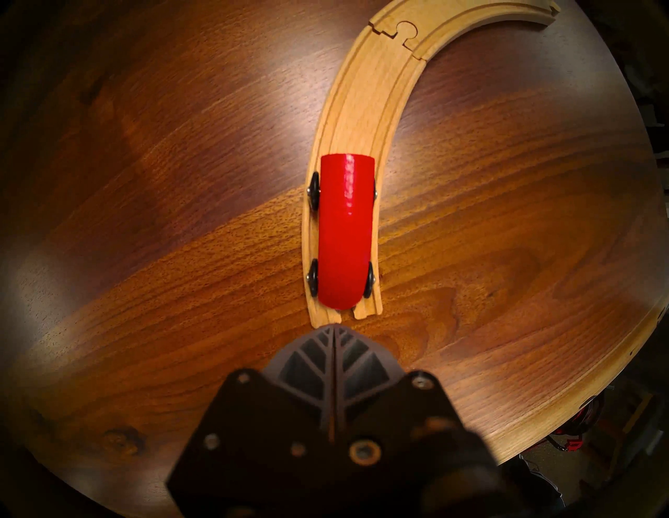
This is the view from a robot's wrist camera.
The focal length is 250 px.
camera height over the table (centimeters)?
~14.4 cm

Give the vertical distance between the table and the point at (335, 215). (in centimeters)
~2.9 cm

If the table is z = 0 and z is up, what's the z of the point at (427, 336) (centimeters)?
~0.0 cm

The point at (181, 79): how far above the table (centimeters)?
~0.0 cm

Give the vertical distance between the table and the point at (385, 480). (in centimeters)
~10.5 cm

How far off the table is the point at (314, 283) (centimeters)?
~1.5 cm

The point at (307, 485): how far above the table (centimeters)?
~10.5 cm

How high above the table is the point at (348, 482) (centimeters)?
~10.5 cm

